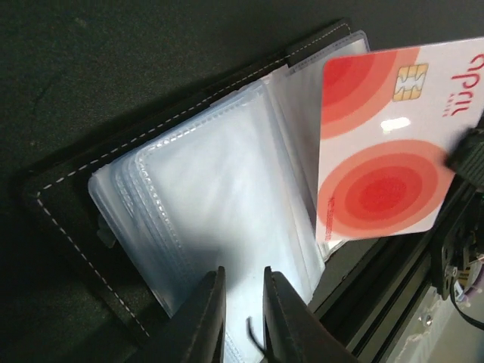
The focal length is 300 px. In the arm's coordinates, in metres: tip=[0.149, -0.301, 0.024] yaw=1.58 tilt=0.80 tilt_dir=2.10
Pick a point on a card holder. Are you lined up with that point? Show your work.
Card holder: pixel (220, 197)
Spot straight below the gripper: (231, 279)
Error right in the picture ≈ -0.005 m
Error up in the picture ≈ 0.028 m
Picture right, in the arm's axes = (cos(yaw), sin(yaw)) = (cos(1.58), sin(1.58)) = (-0.009, 1.000)
Picture up, in the arm's axes = (-sin(yaw), cos(yaw)) = (-1.000, -0.009)
Move = error right × picture right + error up × picture up = -0.005 × (-0.009, 1.000) + 0.028 × (-1.000, -0.009) = (-0.028, -0.005) m
New position = tip + move = (0.149, -0.301) + (-0.028, -0.005) = (0.121, -0.306) m
Distance to move = √((-0.028)² + (-0.005)²) = 0.028 m
Lined up (within 0.02 m)? 0.028 ≥ 0.02, so no
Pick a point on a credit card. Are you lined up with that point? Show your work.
Credit card: pixel (382, 143)
Spot straight below the gripper: (231, 279)
Error right in the picture ≈ 0.046 m
Error up in the picture ≈ 0.047 m
Picture right, in the arm's axes = (cos(yaw), sin(yaw)) = (cos(1.58), sin(1.58)) = (-0.009, 1.000)
Picture up, in the arm's axes = (-sin(yaw), cos(yaw)) = (-1.000, -0.009)
Move = error right × picture right + error up × picture up = 0.046 × (-0.009, 1.000) + 0.047 × (-1.000, -0.009) = (-0.047, 0.046) m
New position = tip + move = (0.149, -0.301) + (-0.047, 0.046) = (0.102, -0.255) m
Distance to move = √((-0.047)² + 0.046²) = 0.066 m
Lined up (within 0.02 m)? 0.066 ≥ 0.02, so no
